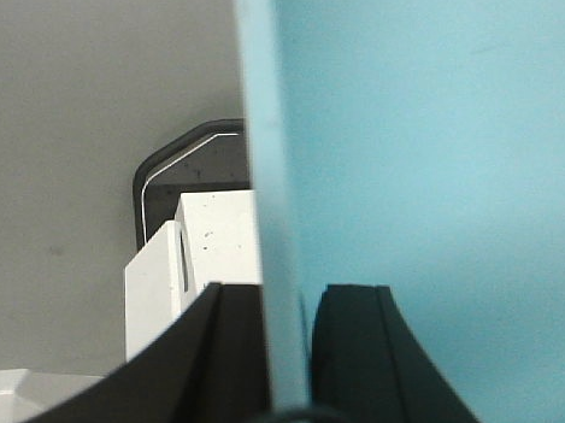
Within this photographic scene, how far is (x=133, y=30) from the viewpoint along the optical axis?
3.225 ft

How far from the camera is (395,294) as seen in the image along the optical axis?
172mm

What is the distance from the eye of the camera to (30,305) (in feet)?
3.64

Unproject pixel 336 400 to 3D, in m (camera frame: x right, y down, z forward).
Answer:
(0.007, 0.026, 0.081)

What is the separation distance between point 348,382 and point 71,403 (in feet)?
0.12

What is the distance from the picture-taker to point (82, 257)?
1103mm

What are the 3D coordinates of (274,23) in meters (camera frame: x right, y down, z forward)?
(-0.002, -0.049, 0.152)

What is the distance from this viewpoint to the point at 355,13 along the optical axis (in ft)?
0.51

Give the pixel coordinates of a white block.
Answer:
[200, 262]

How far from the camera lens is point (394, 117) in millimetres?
164

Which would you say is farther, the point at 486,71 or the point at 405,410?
the point at 486,71

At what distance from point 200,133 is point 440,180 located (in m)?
0.86

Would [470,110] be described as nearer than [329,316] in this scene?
No

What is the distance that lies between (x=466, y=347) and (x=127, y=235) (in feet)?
3.25

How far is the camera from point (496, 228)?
0.575ft

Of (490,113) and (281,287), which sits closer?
(281,287)

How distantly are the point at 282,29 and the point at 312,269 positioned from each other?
0.07 metres

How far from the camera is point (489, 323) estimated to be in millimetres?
176
